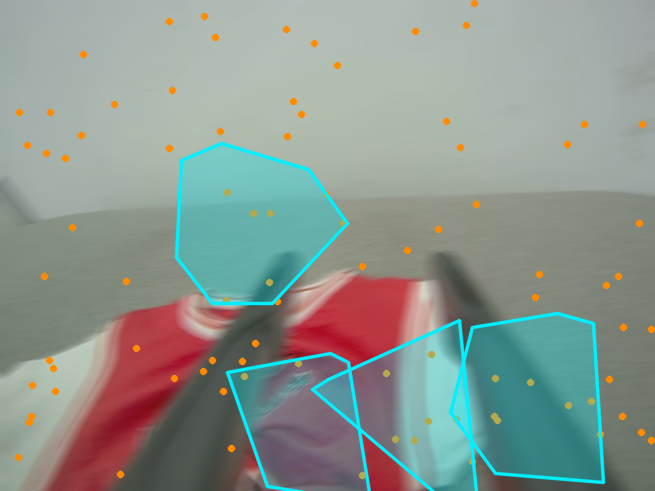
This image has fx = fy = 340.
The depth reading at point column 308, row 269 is 0.358 m.
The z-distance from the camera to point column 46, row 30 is 0.618 m.
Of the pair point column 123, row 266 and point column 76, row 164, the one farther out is point column 76, row 164.
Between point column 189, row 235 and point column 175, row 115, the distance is 0.327 m.
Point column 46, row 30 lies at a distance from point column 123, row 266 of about 0.529 m.
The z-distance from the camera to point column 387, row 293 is 0.291 m.
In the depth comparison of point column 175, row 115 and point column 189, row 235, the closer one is point column 189, row 235.
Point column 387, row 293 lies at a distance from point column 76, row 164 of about 0.832 m.
